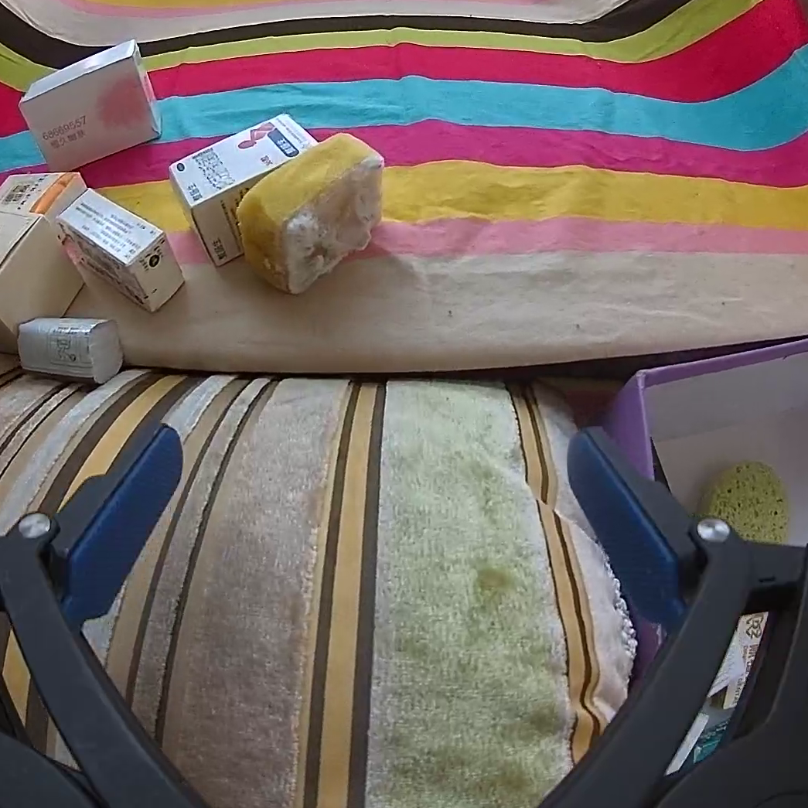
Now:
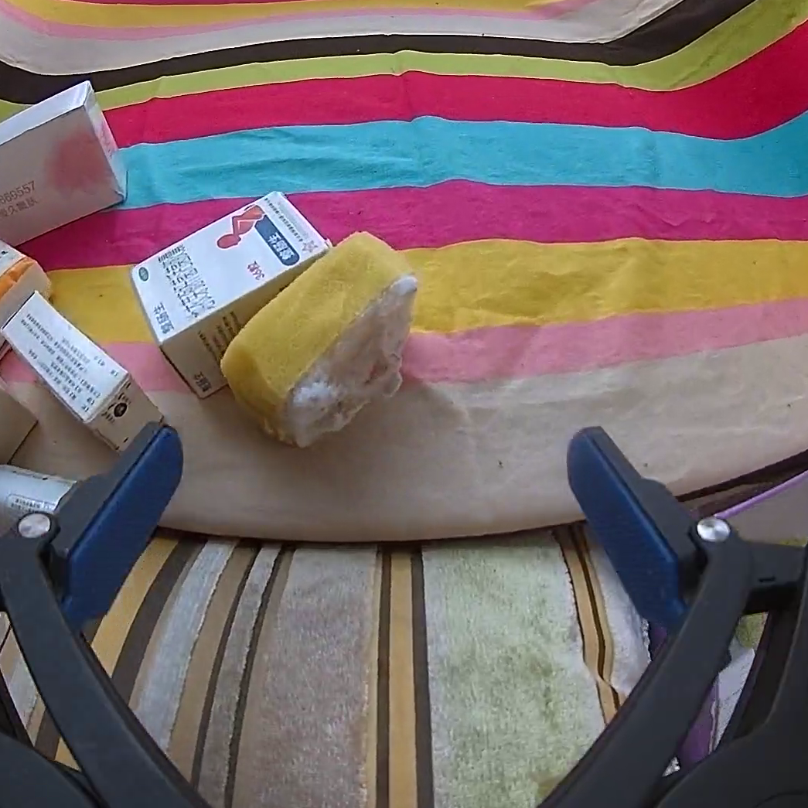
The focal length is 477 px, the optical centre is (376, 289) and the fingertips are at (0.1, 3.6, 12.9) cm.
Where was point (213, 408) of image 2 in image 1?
[225, 272]
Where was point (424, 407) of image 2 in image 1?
[390, 270]
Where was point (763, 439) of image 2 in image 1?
[694, 324]
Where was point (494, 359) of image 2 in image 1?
[450, 241]
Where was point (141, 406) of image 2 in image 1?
[170, 263]
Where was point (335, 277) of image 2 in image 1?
[323, 156]
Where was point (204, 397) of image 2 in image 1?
[220, 265]
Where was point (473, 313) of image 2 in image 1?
[436, 209]
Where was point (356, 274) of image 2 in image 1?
[337, 154]
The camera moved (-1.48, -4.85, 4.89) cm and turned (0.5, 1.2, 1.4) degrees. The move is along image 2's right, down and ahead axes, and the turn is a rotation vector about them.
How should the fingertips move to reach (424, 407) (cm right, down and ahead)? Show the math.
Same point in image 1: (390, 270)
Lens distortion: small
Without the rotation = (390, 270) rotated by (-0.5, -1.2, -1.4) degrees = (380, 274)
Disparity in y = 274 - 407 = -133 px
Pixels from centre = 274 - 289 = -15 px
Depth = (focal length · move down - pixels from centre · move ahead) / disparity = (477 · (-4.85) - (-15) · 4.89) / (-133) = (-2313.45 - (-73.35)) / (-133) = -2240.1 / (-133) = 16.8 cm
Right of the camera = (x - centre x) · depth / focal length = (424 - 376) · 16.8 / 477 = 1.7 cm
Down from the camera = (y - centre y) · depth / focal length = (407 - 289) · 16.8 / 477 = 4.2 cm
From the fingertips = (right, down, depth) - fingertips = (1.7, 4.2, 16.8) - (0.1, 3.6, 12.9) = (1.6, 0.6, 3.9) cm
Between the fingers? no
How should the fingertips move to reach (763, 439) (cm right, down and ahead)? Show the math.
Same point in image 1: (694, 324)
Lens distortion: too large to triangulate
Estimated depth ≈ 14.5 cm
Right of the camera ≈ 16.5 cm
Down from the camera ≈ 6.4 cm
From the fingertips = (right, down, depth) - fingertips = (16.5, 6.4, 14.5) - (0.1, 3.6, 12.9) = (16.4, 2.8, 1.6) cm
Between the fingers? no
